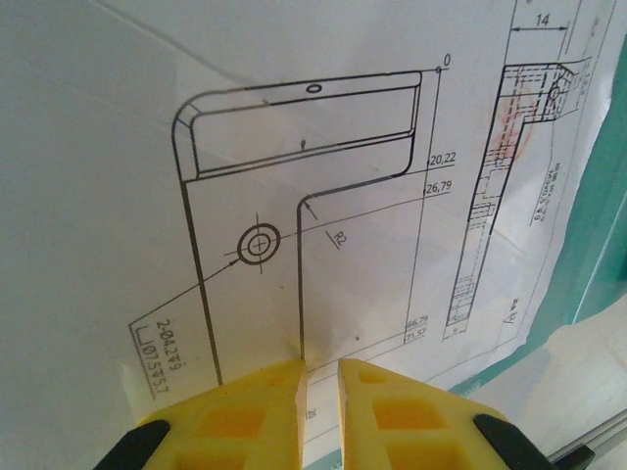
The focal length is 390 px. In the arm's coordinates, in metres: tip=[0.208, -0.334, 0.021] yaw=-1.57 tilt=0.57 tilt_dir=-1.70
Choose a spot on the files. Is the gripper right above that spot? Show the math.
Files: pixel (119, 147)
Going straight down, the gripper lands at: (313, 369)
Gap right in the image ≈ -0.029 m
Gap up in the image ≈ 0.061 m
Image right, in the arm's axes = (cos(yaw), sin(yaw)) = (cos(-1.57), sin(-1.57)) = (0.001, -1.000)
Image up, in the arm's axes = (-sin(yaw), cos(yaw)) = (1.000, 0.001)
Move = gap right × image right + gap up × image up = -0.029 × (0.001, -1.000) + 0.061 × (1.000, 0.001) = (0.061, 0.029) m
Goal = tip + move = (0.208, -0.334) + (0.061, 0.029) = (0.269, -0.305) m
Distance to move = √(0.061² + 0.029²) = 0.068 m
Lined up (within 0.02 m)? 0.068 ≥ 0.02, so no
